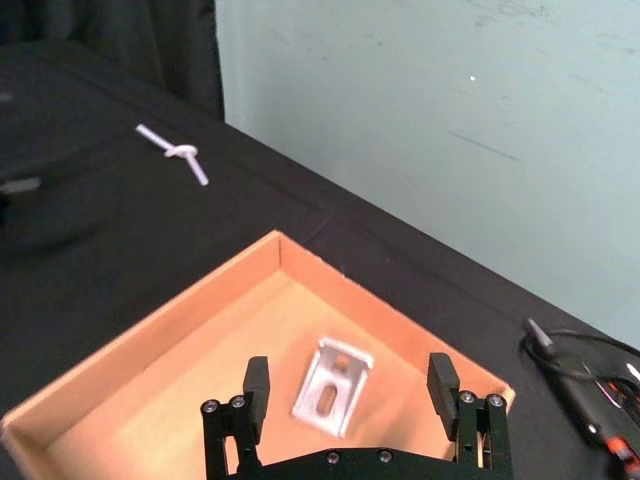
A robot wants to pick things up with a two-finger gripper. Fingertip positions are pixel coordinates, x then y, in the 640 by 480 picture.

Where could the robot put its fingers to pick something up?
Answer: [[162, 170], [194, 144]]

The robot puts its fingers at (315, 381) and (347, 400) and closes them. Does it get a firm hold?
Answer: No

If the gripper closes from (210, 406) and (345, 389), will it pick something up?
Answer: No

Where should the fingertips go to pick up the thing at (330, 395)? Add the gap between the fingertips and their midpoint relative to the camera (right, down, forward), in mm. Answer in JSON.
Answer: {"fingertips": [[291, 372], [372, 410]], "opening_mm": 57, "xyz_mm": [8, 96, 252]}

